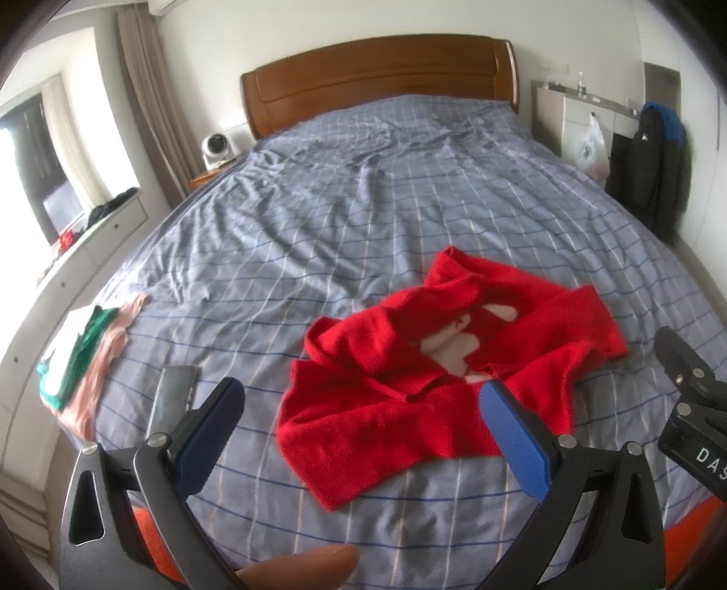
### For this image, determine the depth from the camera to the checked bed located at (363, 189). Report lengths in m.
The checked bed located at (363, 189) sits about 0.669 metres away.

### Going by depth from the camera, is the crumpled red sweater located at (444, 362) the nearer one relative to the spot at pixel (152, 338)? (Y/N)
Y

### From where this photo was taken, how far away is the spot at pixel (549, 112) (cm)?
About 115.3 centimetres from the camera.

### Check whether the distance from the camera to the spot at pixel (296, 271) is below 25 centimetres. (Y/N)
N

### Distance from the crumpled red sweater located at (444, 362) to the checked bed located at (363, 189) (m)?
Approximately 0.516 metres.

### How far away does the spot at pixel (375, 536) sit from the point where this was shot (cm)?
Its depth is about 17.9 centimetres.

